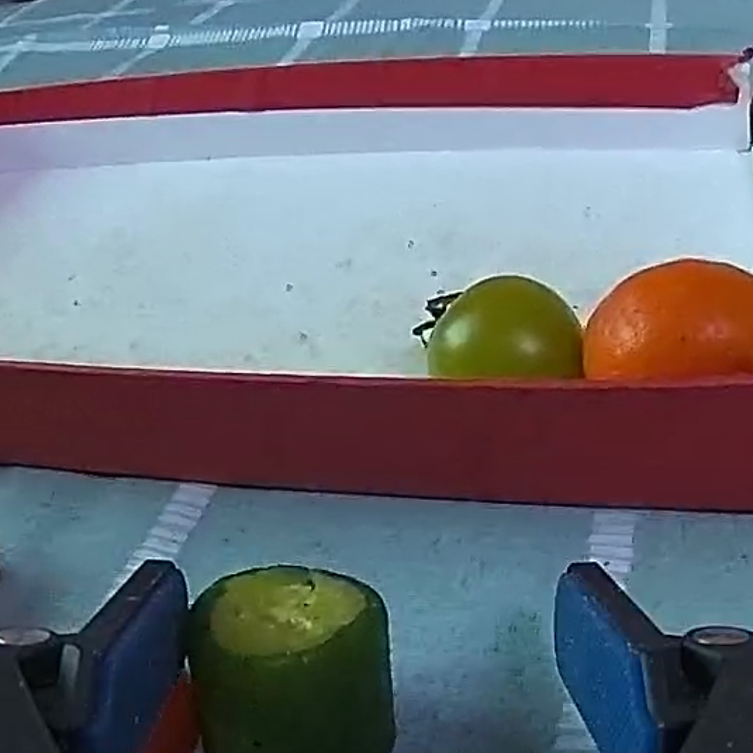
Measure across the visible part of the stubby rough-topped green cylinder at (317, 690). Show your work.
True size ≈ 2.9 cm
Edge pixels: (196, 700), (393, 685)
Apparent size = sqrt((393 - 196)^2 + (700 - 685)^2) = 198 px
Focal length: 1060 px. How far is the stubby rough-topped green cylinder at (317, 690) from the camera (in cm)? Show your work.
Distance = focal length * true size / apparent size = 1060 * 2.9 / 198 = 15.5 cm
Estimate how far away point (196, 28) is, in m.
0.584
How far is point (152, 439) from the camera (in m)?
0.224
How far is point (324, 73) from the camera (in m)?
0.376
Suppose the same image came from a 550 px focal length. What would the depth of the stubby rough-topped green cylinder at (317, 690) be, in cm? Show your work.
Distance = focal length * true size / apparent size = 550 * 2.9 / 198 = 8.1 cm
